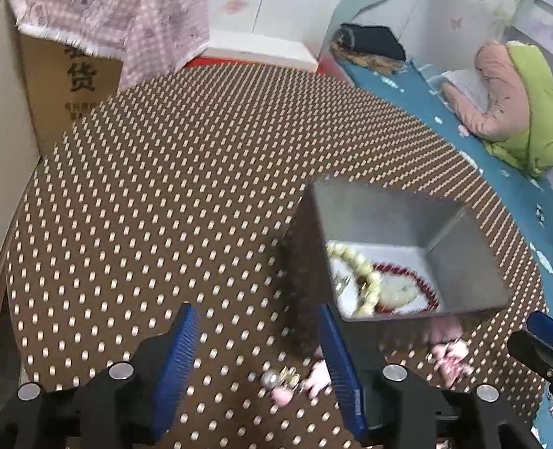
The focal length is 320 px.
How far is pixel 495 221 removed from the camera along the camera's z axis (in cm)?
36.3

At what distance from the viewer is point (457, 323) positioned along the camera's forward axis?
0.599ft

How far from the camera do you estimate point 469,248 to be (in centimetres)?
22.8

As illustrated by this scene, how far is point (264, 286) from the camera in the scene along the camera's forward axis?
0.222 meters

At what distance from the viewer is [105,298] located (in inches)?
7.21

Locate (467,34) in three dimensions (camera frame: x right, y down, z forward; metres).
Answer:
(1.197, -1.173, 1.492)

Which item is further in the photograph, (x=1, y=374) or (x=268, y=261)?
(x=1, y=374)

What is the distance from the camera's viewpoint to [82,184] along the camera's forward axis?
0.767 feet

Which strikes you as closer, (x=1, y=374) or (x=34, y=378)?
(x=34, y=378)

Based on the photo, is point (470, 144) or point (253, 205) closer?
point (253, 205)

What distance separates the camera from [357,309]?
221 mm

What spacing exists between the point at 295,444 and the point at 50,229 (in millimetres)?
224

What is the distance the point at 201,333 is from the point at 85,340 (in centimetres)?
7.4

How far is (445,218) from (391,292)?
80 mm

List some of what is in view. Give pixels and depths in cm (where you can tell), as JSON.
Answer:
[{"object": "small pearl-and-pink trinket", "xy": [285, 384], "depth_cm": 17.9}, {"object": "dark red bead bracelet", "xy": [406, 277]}, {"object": "round worktop", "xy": [165, 214], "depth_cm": 23.8}, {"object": "pale green bead bracelet", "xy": [356, 277]}, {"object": "square metal tin", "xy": [458, 245], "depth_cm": 24.2}]

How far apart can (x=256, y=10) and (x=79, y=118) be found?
1.026m

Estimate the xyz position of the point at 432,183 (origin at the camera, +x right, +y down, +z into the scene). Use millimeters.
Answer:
(194, -52, 368)

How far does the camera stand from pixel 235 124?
33.3 cm
